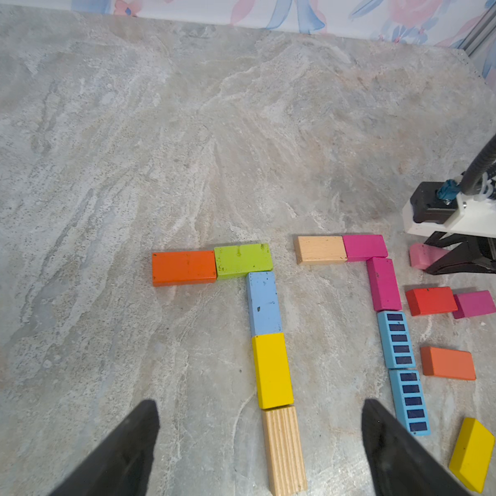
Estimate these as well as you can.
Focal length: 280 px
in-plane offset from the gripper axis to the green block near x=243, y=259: Left 1.9 centimeters, down 5.1 centimeters.
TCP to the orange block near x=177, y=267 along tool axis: 17.5 centimeters.
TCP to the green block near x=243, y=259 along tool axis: 19.7 centimeters.
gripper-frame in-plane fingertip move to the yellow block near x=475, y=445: Right 22.5 centimeters, down 21.2 centimeters.
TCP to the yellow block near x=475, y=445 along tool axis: 11.1 centimeters.
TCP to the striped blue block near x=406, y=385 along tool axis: 14.1 centimeters.
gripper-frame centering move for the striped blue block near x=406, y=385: Right 15.4 centimeters, down 16.2 centimeters.
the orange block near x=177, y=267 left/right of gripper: Left.
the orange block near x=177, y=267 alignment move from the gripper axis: Left 8.2 centimeters, down 4.8 centimeters.
